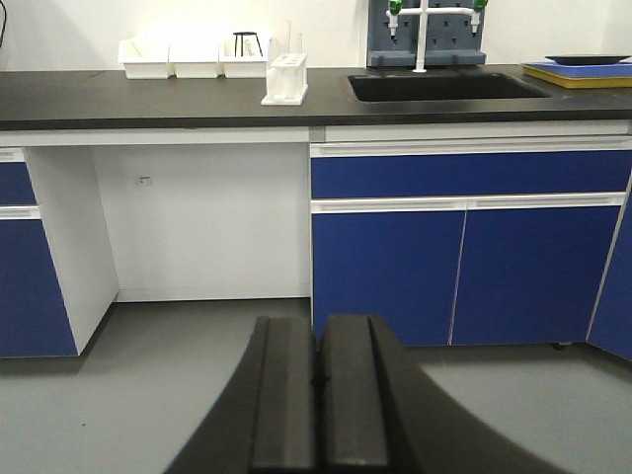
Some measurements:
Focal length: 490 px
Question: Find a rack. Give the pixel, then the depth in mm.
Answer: column 284, row 80, 1190 mm

